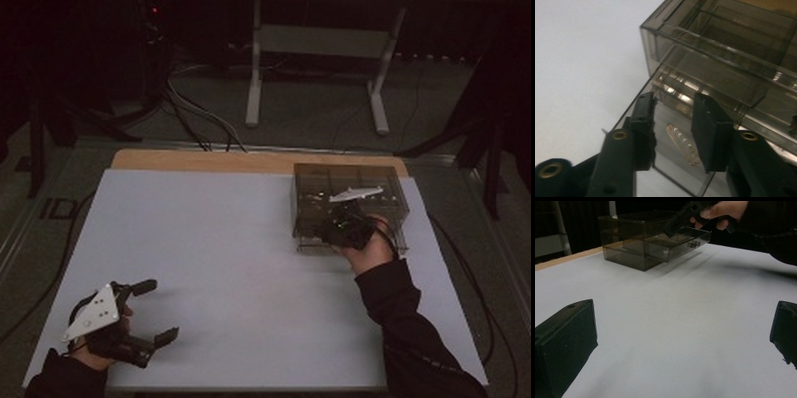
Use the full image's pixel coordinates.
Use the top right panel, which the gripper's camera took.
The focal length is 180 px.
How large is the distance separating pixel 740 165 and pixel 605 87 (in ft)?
0.590

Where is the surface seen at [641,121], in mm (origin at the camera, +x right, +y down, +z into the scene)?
(-10, 10, 75)

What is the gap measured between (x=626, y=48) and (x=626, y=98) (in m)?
0.074

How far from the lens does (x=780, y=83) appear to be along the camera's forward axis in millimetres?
88

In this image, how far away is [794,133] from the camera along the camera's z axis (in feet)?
0.320

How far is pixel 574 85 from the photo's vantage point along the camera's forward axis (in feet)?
0.696

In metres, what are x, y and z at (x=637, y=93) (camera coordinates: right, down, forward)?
(-0.033, -0.005, 0.205)

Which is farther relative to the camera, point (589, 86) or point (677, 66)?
point (589, 86)

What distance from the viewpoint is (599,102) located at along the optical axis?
20.2cm

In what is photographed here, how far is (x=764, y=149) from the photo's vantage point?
0.213 ft

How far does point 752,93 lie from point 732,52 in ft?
0.090

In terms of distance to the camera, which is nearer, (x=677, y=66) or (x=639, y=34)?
(x=677, y=66)

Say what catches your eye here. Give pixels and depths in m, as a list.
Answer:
- drawer (687, 135): 0.183 m

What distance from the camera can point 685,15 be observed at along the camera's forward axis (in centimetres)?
13.2

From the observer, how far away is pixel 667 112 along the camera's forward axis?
194mm

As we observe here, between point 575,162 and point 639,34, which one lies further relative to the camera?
point 639,34

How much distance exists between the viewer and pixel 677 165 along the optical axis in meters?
0.171

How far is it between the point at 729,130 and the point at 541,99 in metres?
0.219
